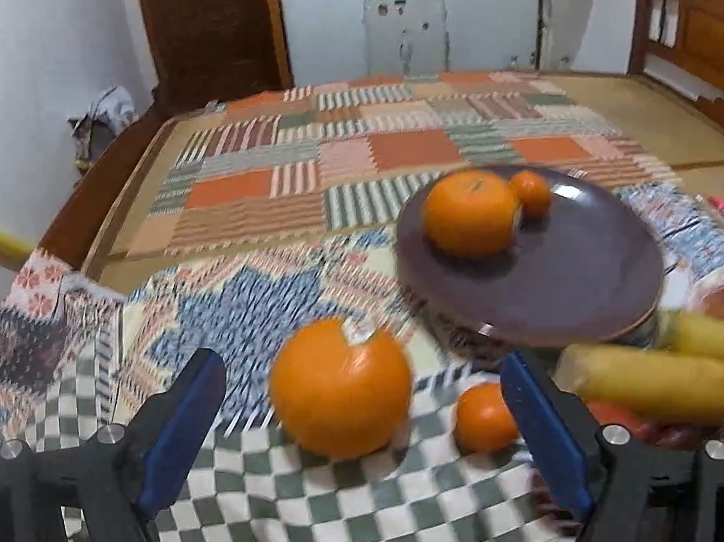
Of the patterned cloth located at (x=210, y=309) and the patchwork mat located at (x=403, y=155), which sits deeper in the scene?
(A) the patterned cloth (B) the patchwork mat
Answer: B
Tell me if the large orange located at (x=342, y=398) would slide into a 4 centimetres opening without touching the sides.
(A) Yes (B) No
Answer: B
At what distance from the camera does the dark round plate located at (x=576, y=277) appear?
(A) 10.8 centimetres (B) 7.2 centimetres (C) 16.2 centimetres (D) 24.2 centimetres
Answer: D
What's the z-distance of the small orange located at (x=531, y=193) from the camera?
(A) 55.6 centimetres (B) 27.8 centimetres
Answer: B
